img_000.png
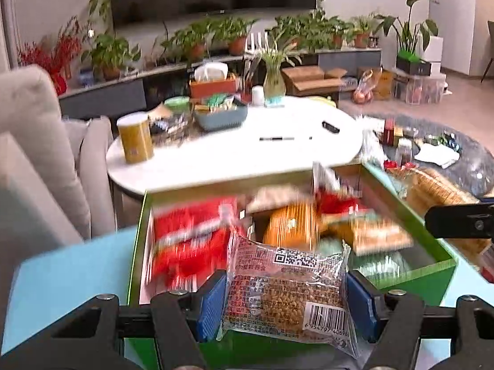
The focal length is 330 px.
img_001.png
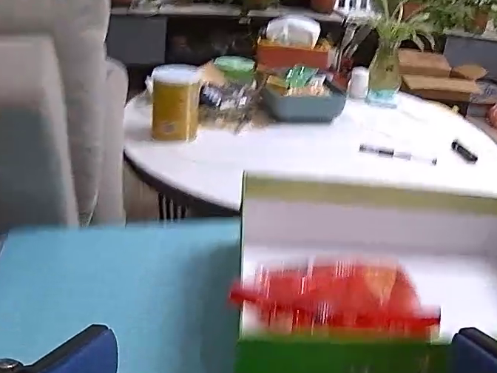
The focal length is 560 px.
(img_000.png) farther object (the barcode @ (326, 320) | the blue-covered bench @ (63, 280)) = blue-covered bench
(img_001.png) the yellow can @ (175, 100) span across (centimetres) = 8.1
